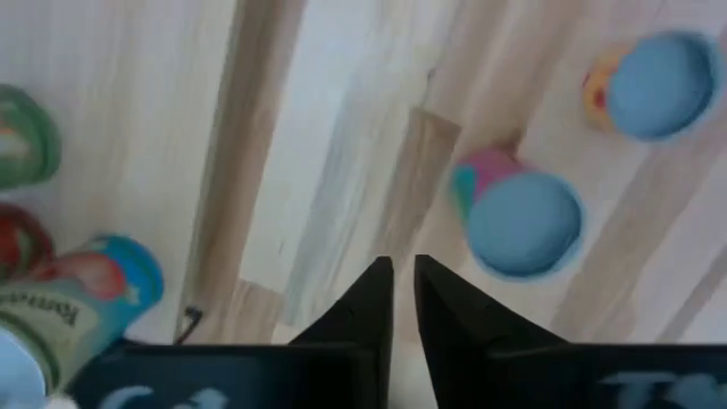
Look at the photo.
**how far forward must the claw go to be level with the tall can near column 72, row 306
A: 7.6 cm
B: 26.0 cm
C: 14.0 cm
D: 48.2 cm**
A

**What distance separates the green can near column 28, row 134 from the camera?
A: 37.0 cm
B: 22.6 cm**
B

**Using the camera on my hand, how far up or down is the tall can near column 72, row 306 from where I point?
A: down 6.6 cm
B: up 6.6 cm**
A

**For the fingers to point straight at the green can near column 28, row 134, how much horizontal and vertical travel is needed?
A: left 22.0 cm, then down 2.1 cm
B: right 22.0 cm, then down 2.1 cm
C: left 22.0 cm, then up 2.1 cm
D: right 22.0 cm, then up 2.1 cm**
C

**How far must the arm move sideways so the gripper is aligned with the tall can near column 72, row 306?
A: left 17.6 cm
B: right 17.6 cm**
A

